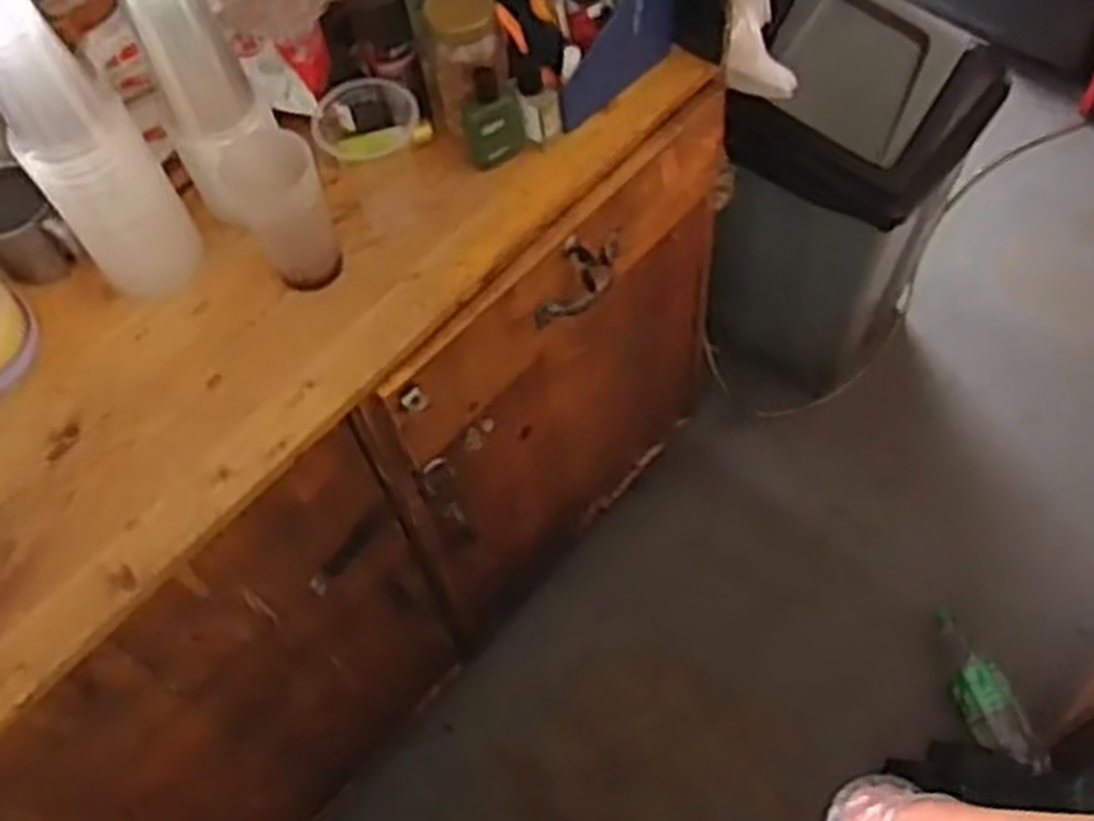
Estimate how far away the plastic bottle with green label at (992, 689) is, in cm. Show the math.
Edge pixels: (941, 613), (1019, 764)
Actual size ≈ 25.6 cm
Size in the image = sqrt((1019 - 941)^2 + (764 - 613)^2) = 170 px
Focal length ≈ 1070 px
Distance from the camera = focal length * actual size / size in the image = 1070 * 25.6 / 170 = 161.1 cm
